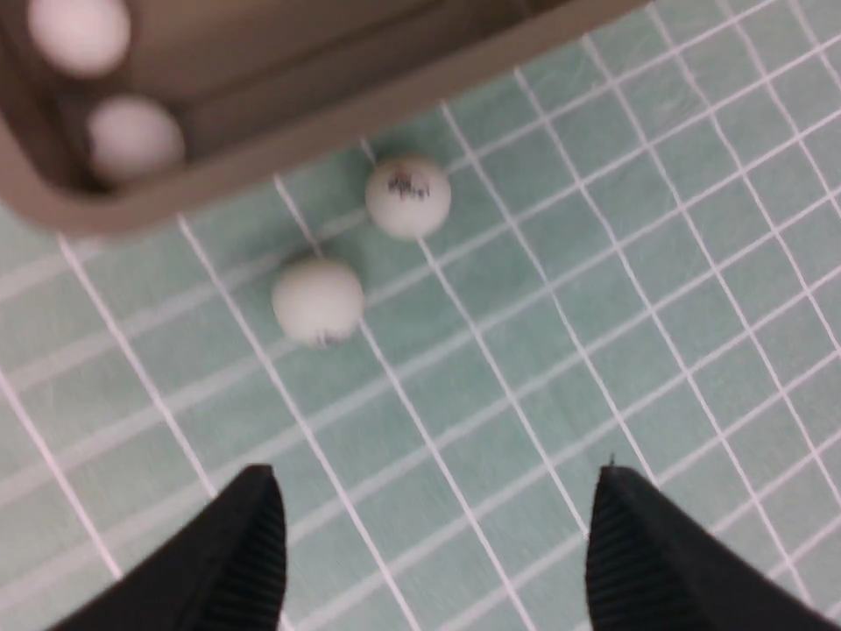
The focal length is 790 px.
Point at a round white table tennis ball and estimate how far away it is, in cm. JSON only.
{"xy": [406, 187], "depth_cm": 35.5}
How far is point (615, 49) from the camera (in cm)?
44.6
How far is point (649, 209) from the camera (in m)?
0.434
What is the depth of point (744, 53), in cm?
47.0
